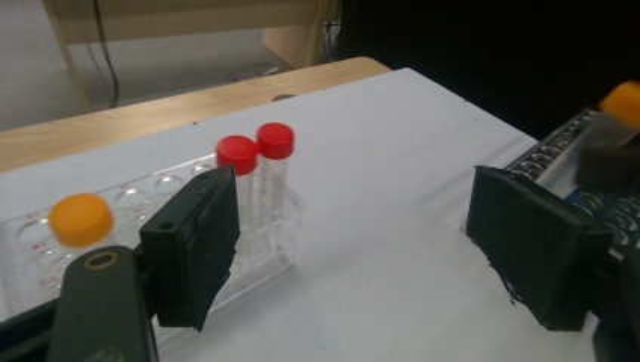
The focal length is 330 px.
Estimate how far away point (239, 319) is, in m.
0.229
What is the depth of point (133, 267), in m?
0.061
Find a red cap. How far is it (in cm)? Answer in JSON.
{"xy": [273, 131], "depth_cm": 17.9}
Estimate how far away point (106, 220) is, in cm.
13.6
